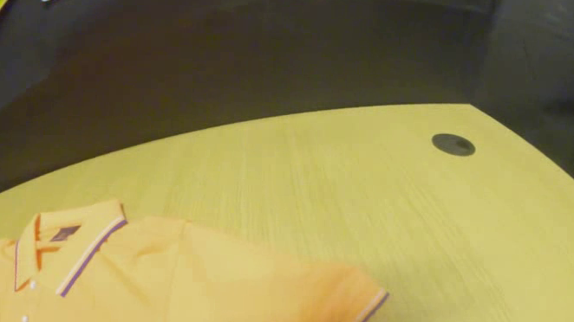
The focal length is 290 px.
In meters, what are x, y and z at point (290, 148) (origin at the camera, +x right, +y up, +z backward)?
(0.004, 0.016, -0.302)

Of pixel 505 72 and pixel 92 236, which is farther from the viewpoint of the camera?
pixel 505 72

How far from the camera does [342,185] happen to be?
235 millimetres

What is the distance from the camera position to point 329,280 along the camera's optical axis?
153mm

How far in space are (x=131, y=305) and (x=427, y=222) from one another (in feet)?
0.770

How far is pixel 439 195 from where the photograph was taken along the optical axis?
210 mm

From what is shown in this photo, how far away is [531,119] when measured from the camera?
1.108ft

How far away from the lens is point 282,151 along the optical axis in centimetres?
29.7

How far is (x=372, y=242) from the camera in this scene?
0.578 feet

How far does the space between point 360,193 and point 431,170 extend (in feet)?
0.274

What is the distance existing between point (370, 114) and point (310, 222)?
0.756 ft

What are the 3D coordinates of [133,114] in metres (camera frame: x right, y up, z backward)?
(-0.222, 0.087, -0.355)

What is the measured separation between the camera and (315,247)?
17.9cm

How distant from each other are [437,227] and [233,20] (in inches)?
13.10

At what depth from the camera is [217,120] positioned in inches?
15.31

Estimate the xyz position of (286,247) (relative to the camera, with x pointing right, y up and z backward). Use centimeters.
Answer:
(-0.1, -6.7, -18.3)

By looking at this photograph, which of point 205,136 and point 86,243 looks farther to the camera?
point 205,136

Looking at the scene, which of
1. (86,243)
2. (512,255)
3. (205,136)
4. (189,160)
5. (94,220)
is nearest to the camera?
(512,255)

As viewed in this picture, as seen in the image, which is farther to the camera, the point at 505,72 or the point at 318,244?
the point at 505,72

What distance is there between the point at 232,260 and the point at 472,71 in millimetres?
463

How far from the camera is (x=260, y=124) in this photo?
0.369m

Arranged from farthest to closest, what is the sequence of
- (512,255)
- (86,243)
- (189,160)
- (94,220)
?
(189,160), (94,220), (86,243), (512,255)

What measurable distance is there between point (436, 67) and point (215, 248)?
407mm
